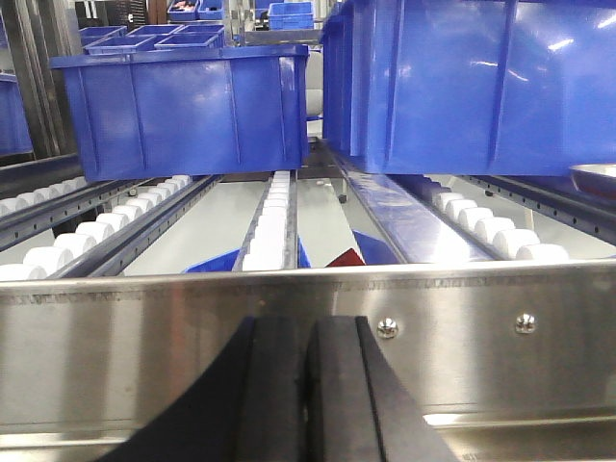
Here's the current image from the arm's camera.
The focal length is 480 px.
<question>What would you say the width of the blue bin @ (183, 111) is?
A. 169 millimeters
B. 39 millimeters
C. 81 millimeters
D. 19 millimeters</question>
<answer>A.</answer>
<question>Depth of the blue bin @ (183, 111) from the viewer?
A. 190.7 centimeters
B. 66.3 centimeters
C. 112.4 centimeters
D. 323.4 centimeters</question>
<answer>B.</answer>
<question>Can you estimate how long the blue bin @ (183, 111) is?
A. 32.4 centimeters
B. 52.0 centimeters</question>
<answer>A.</answer>
